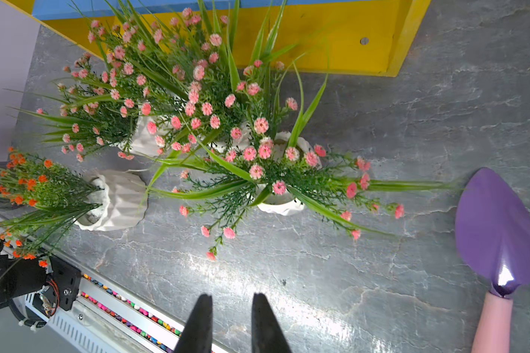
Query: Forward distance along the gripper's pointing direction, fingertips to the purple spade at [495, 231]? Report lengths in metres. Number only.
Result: 0.124
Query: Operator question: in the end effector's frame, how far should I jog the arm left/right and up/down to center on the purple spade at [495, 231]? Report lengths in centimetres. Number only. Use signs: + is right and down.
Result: (24.7, 6.8)
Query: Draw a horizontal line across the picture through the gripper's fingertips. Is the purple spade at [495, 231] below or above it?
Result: above
